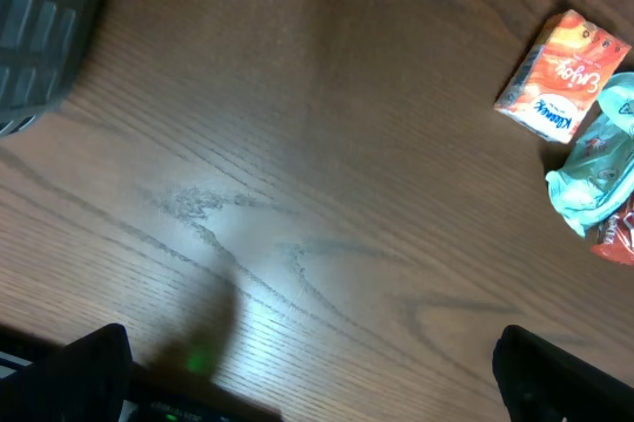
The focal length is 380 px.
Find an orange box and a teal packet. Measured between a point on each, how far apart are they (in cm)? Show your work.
Orange box: pixel (575, 54), depth: about 25.2 cm
Teal packet: pixel (631, 136), depth: about 26.7 cm
Gap in the image plane: about 7.2 cm
Depth gap = 26.7 - 25.2 = 1.5 cm
Total distance = sqrt(gap in the image plane^2 + depth gap^2) = sqrt(7.2^2 + 1.5^2) = 7.4 cm
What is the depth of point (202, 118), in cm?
28.6
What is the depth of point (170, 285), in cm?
32.4
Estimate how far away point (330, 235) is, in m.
0.315
